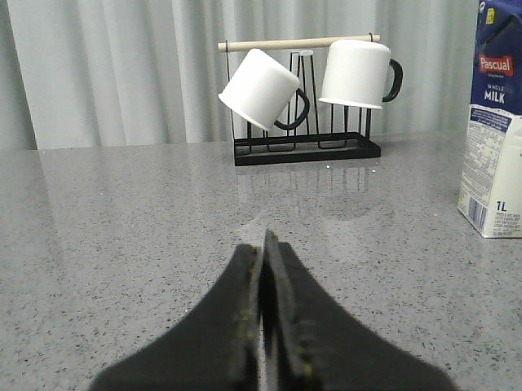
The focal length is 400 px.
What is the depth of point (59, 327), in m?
0.270
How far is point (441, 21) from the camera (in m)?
0.722
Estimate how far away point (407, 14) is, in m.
0.731
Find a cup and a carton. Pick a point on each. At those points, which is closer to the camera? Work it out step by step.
Cup: at (357, 64), depth: about 54.5 cm
Carton: at (490, 199), depth: about 35.0 cm
Comparison: 35.0 < 54.5
Answer: carton
